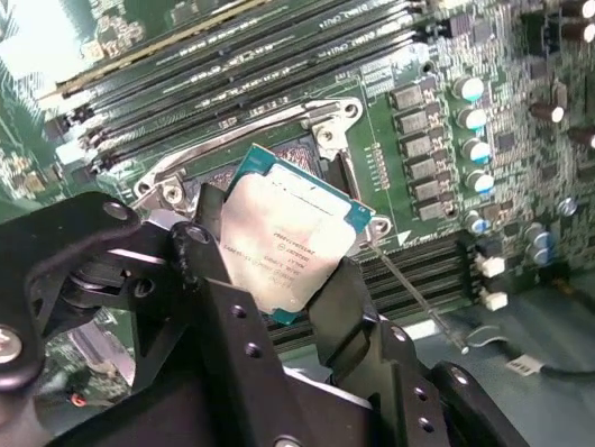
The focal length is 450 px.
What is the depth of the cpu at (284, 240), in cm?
14.9
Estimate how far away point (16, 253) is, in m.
0.078
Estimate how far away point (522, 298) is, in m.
0.227
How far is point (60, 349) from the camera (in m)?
0.251
